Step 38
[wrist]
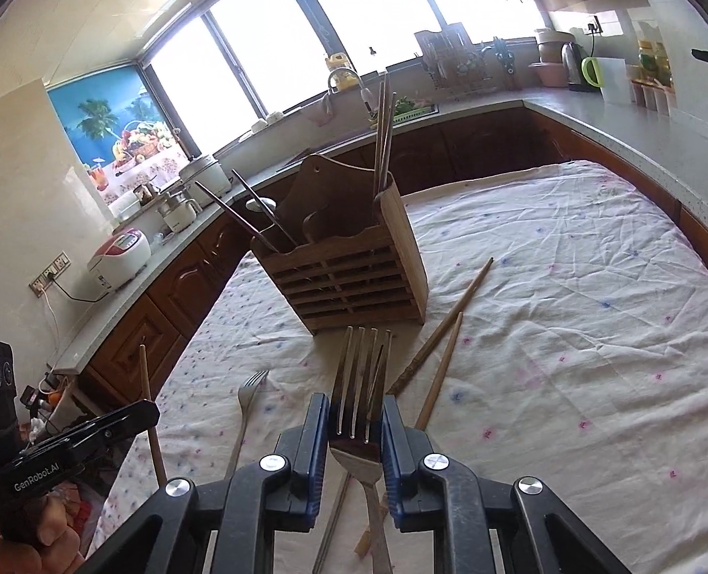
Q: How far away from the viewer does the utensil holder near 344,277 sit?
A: 30.6 cm
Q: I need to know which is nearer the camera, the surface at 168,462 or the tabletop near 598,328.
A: The tabletop near 598,328
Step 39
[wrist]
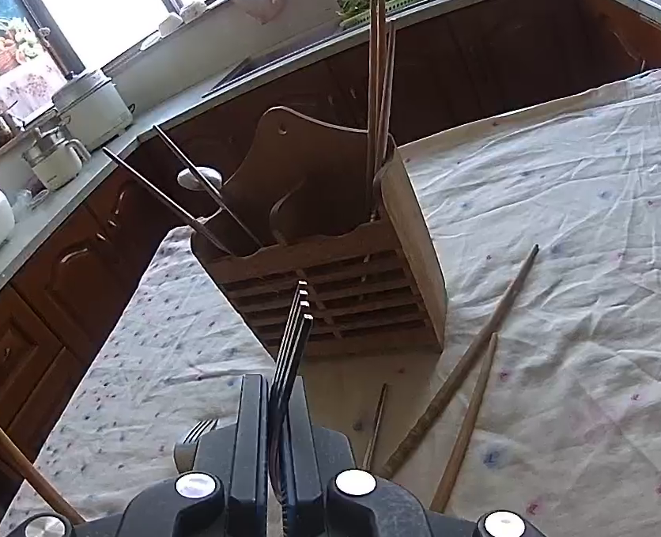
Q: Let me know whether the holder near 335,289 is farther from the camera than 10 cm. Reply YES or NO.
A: YES
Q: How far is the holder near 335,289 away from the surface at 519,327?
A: 13.3 cm
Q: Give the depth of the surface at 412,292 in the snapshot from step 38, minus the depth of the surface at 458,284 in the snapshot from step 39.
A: -9.1 cm
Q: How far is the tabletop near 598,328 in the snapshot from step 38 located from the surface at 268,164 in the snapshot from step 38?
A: 207.5 cm
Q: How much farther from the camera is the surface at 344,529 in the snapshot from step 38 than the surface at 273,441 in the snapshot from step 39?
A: 7.6 cm
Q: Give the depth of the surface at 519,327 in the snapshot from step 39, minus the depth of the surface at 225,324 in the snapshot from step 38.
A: -17.4 cm
